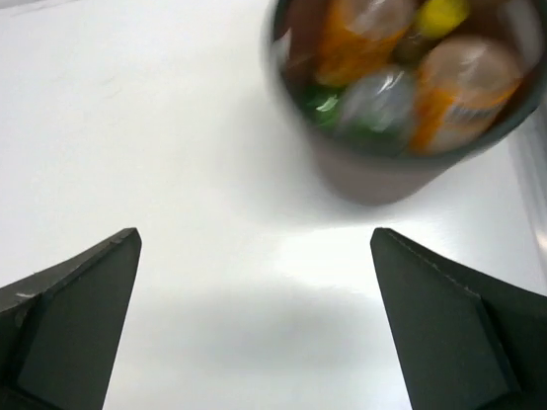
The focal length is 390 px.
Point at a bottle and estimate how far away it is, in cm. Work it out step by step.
Position in the image: (371, 7)
Endpoints: (326, 17), (397, 41)
Apparent size = sqrt((397 - 326)**2 + (41 - 17)**2) = 75 px
True size ~ 6.5 cm
Distance from the camera = focal length * true size / apparent size = 390 * 6.5 / 75 = 33.8 cm
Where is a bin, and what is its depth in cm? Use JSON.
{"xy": [509, 2], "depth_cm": 27.9}
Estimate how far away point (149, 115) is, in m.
0.567
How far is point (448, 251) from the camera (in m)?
0.448
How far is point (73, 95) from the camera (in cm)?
59.9
